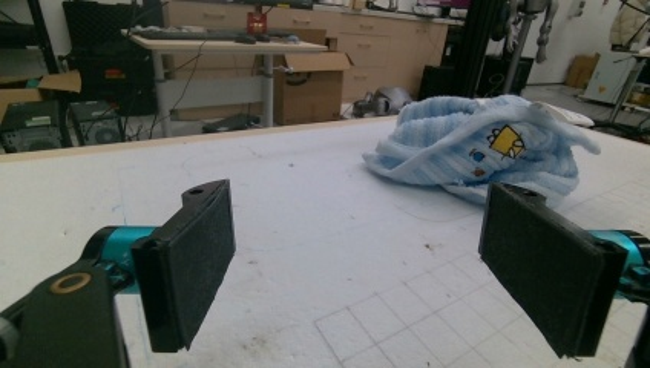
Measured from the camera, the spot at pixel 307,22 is 8.3 ft away.
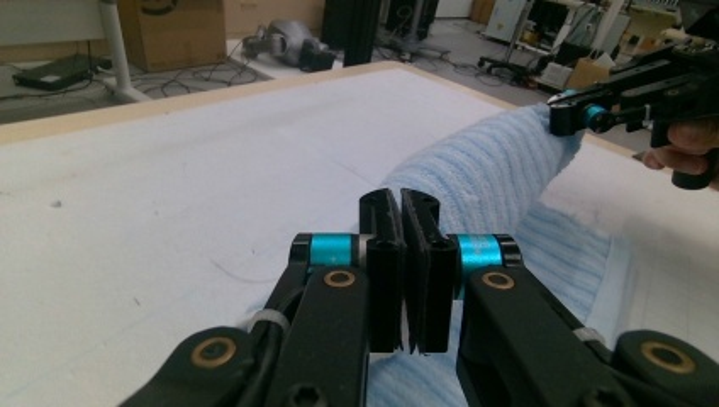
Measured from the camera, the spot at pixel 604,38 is 10.0 ft away.
